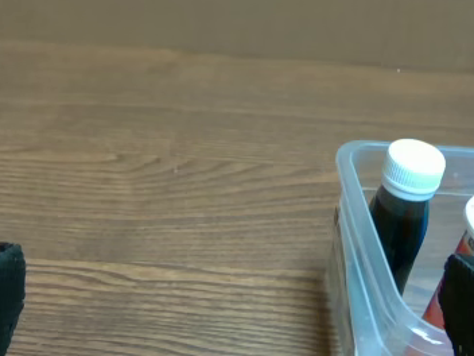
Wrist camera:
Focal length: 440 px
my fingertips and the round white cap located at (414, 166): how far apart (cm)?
16

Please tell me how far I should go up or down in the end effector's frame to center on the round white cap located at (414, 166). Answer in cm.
5 down

